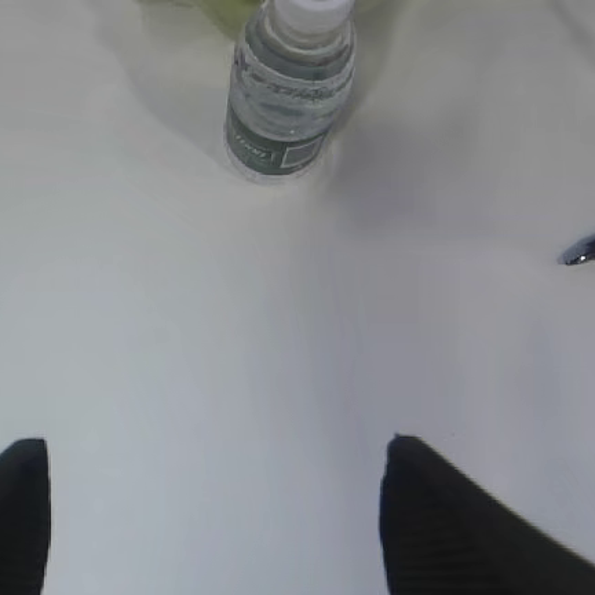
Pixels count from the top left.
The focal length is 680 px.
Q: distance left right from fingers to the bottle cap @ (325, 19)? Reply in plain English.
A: Lining my fingers up with the bottle cap @ (325, 19) takes a sideways move of 4.4cm to the right.
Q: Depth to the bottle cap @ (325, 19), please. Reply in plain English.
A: The bottle cap @ (325, 19) sits 26.4cm from the camera.
